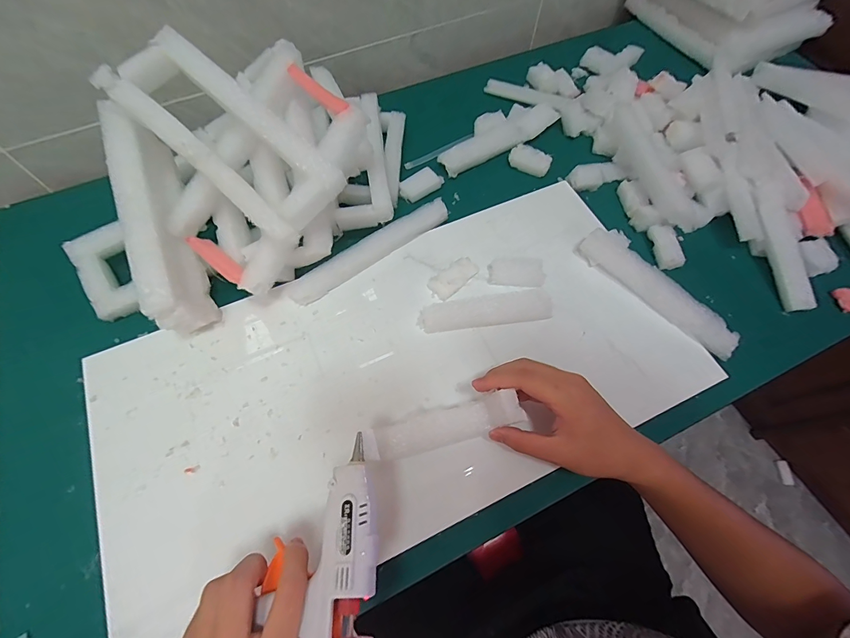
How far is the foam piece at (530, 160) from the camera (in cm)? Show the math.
Edges: (510, 151), (549, 169)
Physical size ≈ 5.9 cm
Size in the image = sqrt((549 - 510)^2 + (169 - 151)^2) = 43 px
Focal length ≈ 390 px
Depth = focal length * physical size / size in the image = 390 * 5.9 / 43 = 53.5 cm
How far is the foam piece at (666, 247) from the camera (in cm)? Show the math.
Edges: (658, 224), (674, 269)
Physical size ≈ 5.8 cm
Size in the image = sqrt((674 - 658)^2 + (269 - 224)^2) = 48 px
Depth = focal length * physical size / size in the image = 390 * 5.8 / 48 = 47.1 cm
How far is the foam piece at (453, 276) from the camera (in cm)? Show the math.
Edges: (433, 293), (472, 261)
Physical size ≈ 5.8 cm
Size in the image = sqrt((472 - 433)^2 + (293 - 261)^2) = 50 px
Depth = focal length * physical size / size in the image = 390 * 5.8 / 50 = 45.2 cm
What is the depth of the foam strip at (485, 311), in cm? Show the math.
Edges: (418, 319), (551, 302)
Physical size ≈ 14.7 cm
Size in the image = sqrt((551 - 418)^2 + (319 - 302)^2) = 134 px
Depth = focal length * physical size / size in the image = 390 * 14.7 / 134 = 42.8 cm
